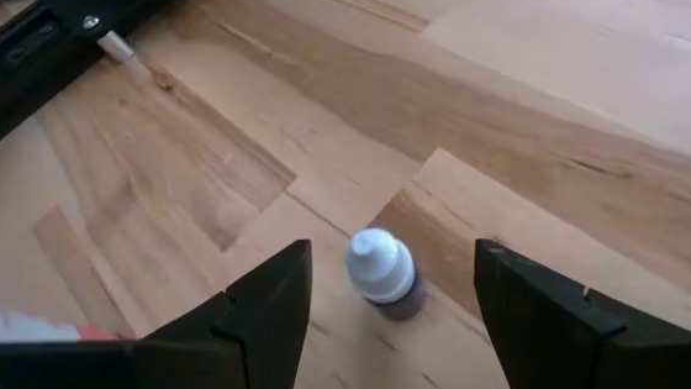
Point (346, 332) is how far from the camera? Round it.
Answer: 5 inches
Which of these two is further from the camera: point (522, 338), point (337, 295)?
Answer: point (337, 295)
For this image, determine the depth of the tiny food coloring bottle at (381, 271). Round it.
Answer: 4 inches
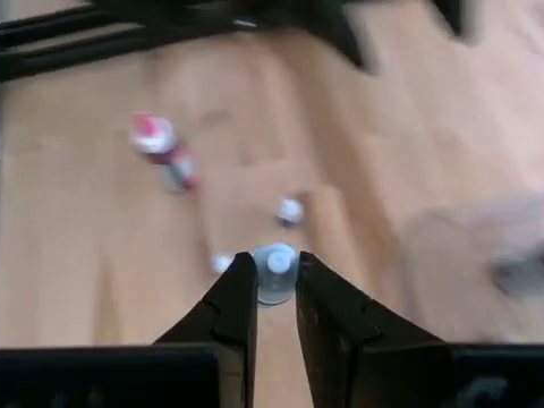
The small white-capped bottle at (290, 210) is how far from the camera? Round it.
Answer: 13 inches
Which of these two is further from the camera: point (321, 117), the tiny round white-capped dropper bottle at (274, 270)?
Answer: point (321, 117)
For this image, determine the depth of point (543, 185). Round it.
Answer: 14 inches
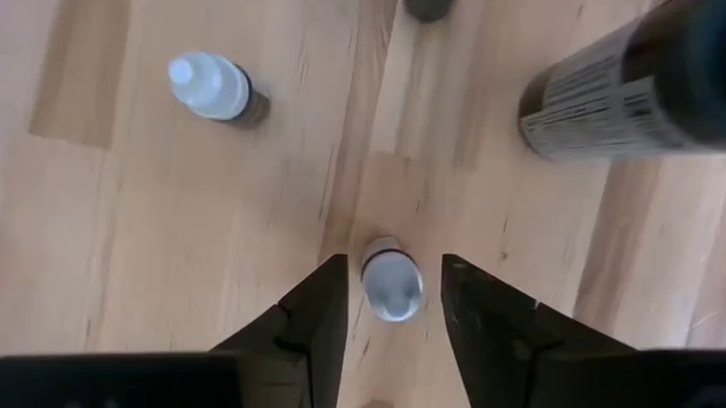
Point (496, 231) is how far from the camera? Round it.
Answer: 6 inches
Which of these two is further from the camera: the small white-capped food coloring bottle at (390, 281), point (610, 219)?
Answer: point (610, 219)
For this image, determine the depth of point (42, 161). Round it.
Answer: 6 inches
